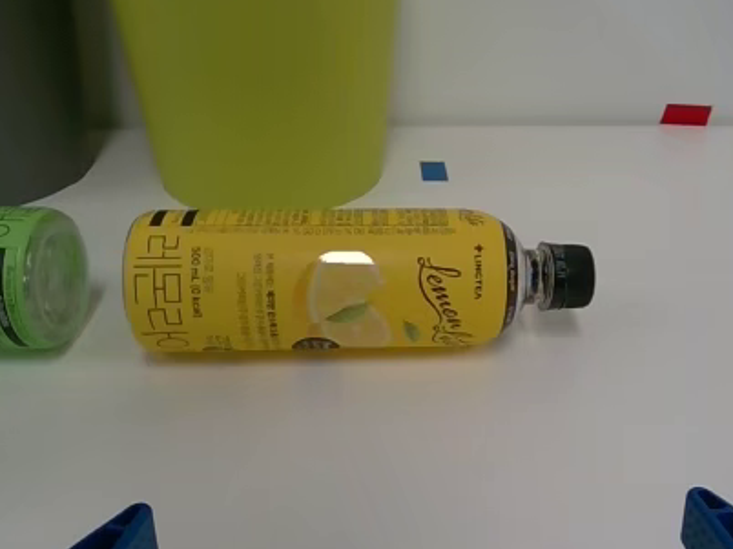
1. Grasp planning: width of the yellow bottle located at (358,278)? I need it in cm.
6 cm
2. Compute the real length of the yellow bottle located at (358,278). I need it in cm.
20 cm
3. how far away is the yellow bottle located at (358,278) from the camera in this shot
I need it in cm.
30 cm
